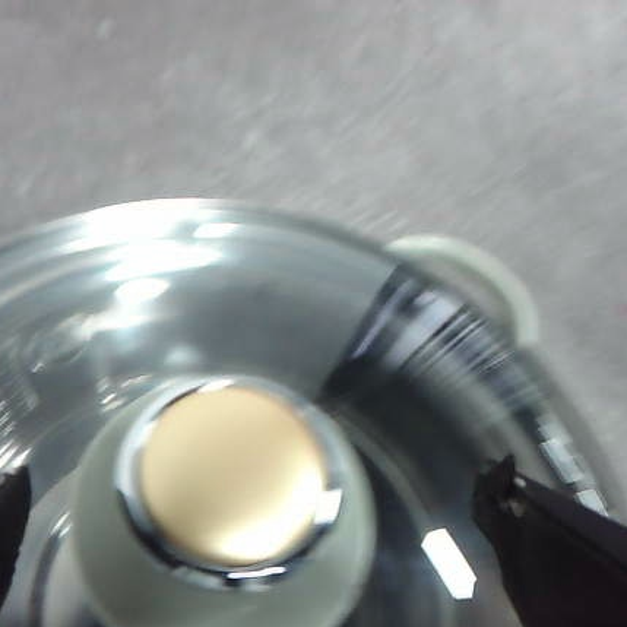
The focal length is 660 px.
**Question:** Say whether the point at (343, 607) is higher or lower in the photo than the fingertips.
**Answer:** Lower

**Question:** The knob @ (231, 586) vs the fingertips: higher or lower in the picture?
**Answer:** Lower

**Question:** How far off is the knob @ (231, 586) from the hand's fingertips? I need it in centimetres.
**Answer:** Approximately 2.2 cm

